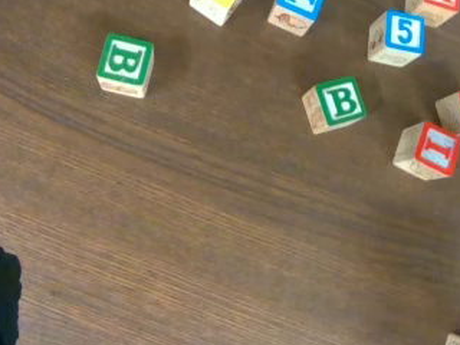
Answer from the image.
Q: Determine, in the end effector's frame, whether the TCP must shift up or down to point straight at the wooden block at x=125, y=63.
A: It's down in the gripper's frame.
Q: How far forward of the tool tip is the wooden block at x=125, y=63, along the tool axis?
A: Looks like 8.2 inches.
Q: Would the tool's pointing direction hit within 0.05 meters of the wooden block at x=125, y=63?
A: no
